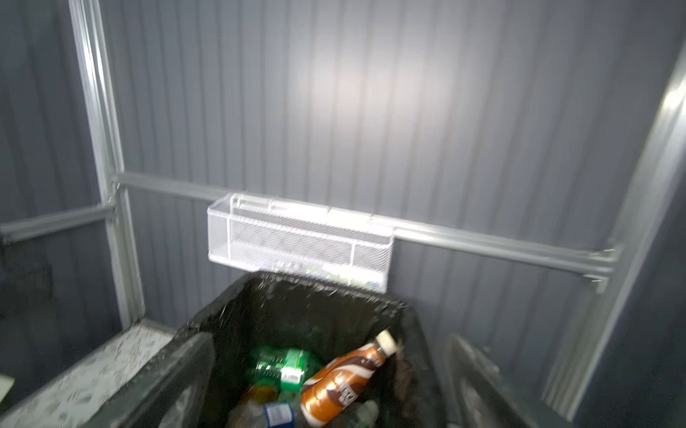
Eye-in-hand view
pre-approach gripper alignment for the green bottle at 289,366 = Left: 67 mm, then down: 323 mm
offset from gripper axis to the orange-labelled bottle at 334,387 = Right: 8 mm, then down: 289 mm
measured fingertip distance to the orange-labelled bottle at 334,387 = 321 mm
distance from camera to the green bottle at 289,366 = 410 mm
